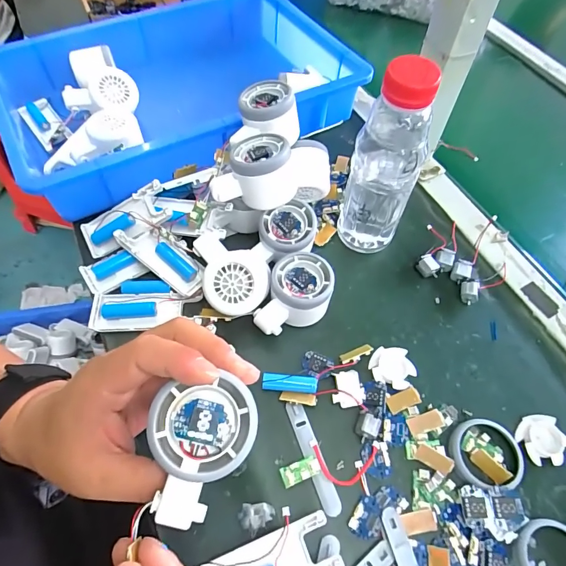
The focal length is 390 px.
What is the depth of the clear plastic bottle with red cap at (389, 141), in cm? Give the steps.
Endpoints: (426, 58), (348, 249)
Actual size ≈ 19.7 cm
Size in the image = sqrt((426 - 348)^2 + (249 - 58)^2) = 206 px
Distance from the camera = focal length * actual size / size in the image = 390 * 19.7 / 206 = 37.3 cm
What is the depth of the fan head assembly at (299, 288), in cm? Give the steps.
Endpoints: (297, 252), (297, 327)
Actual size ≈ 7.3 cm
Size in the image = 327 - 252 = 75 px
Distance from the camera = focal length * actual size / size in the image = 390 * 7.3 / 75 = 38.0 cm
